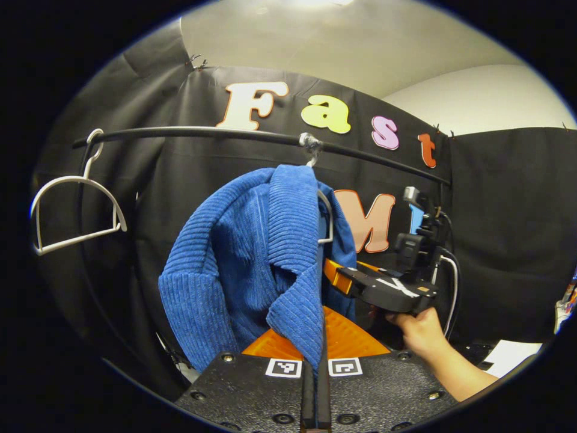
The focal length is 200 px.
For the surface at (285, 243) and the black rail at (201, 133), whose distance to the camera is larger?
The black rail at (201, 133) is the more distant one.

How far into the scene is the surface at (174, 320), counting from the camera?
That's 9.3 centimetres.

dist the black rail at (201, 133) to the surface at (190, 122)?
Roughly 54.5 centimetres.

Can you tell how far the surface at (319, 103) is from the camera?
About 69.5 centimetres.

Give me the depth of the surface at (344, 140).
It's roughly 73.2 centimetres from the lens.

